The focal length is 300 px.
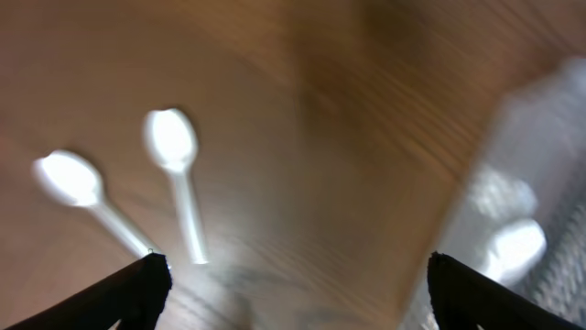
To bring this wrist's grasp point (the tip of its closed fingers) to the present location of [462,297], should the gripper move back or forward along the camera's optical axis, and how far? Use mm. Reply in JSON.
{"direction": "back", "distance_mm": 20}

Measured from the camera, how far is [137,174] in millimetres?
322

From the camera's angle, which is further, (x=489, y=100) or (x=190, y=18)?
(x=489, y=100)

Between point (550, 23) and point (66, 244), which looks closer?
point (66, 244)

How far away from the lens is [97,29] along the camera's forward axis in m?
0.318

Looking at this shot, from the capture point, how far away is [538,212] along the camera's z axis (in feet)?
1.145

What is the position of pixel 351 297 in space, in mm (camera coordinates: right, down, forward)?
(63, 150, 338)

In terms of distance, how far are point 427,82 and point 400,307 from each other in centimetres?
26.1

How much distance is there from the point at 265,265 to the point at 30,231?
0.839 feet

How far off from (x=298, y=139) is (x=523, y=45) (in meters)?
0.291

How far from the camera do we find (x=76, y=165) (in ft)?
1.040

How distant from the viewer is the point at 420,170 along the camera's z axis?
0.342 m

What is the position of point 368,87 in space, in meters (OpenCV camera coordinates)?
(0.083, -0.089, 0.337)

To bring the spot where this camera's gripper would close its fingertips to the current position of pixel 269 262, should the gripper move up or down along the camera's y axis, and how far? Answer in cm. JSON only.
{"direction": "down", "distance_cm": 7.4}

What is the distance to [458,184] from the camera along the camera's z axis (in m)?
0.344

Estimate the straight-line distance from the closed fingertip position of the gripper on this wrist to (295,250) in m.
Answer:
0.246

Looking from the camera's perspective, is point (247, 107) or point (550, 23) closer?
point (247, 107)

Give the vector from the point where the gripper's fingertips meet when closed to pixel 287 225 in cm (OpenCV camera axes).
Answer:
(-0.8, 3.2, 23.8)

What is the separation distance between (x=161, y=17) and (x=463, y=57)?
0.345 meters

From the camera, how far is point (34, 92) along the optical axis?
31.4 cm

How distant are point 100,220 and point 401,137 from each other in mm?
346

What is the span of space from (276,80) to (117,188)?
0.209 meters

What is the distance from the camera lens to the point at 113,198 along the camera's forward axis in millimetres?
321

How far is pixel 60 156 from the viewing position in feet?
1.037

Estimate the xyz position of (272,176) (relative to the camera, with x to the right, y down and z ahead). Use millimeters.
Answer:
(-26, 12, 331)
